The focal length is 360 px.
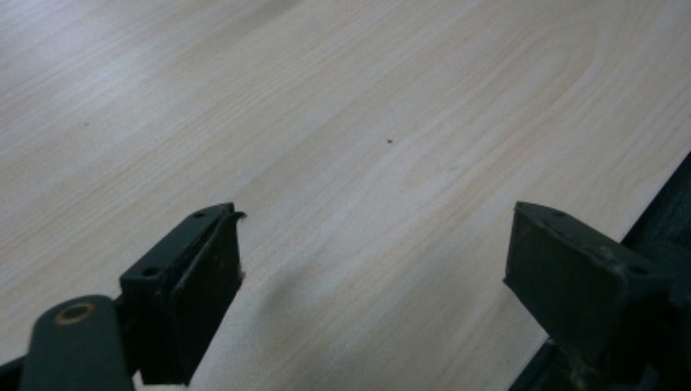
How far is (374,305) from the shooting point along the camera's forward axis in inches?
4.71

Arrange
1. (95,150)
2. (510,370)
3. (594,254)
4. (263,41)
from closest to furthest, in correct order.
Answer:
(594,254) < (510,370) < (95,150) < (263,41)

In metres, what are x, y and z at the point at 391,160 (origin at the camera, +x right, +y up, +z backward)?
(0.018, 0.014, -0.142)

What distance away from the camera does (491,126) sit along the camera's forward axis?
0.146 metres

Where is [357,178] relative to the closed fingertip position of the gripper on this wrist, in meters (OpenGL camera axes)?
(-0.005, 0.014, -0.026)

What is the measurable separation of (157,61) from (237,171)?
3.07 inches

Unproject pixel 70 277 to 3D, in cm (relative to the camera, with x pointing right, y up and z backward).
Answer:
(-10.0, -3.0, -12.8)

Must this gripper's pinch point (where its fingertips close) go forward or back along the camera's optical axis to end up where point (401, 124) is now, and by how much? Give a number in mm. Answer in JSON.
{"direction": "forward", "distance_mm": 35}

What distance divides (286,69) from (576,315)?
0.145 m

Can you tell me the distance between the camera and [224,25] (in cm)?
17.8

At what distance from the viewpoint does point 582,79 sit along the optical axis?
154mm

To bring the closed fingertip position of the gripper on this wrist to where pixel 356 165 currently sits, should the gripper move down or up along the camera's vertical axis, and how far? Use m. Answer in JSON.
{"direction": "up", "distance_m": 0.020}

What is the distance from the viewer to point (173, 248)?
2.81 inches

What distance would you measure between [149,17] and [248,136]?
9.8cm

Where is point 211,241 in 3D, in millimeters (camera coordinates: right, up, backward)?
(-30, -10, -79)

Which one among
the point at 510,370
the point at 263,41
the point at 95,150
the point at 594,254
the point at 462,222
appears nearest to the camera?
the point at 594,254

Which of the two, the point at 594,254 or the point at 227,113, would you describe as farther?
the point at 227,113

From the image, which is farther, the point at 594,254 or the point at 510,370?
the point at 510,370

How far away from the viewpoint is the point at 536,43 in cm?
16.3

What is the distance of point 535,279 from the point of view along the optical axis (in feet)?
0.272

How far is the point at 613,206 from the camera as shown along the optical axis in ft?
0.425

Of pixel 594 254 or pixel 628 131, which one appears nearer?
pixel 594 254

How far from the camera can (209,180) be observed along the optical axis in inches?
5.59

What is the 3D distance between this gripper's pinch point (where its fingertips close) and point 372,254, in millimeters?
19

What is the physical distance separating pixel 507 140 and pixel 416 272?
6.7cm

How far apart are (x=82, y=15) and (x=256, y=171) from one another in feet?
0.464

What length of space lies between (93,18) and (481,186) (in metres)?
0.211
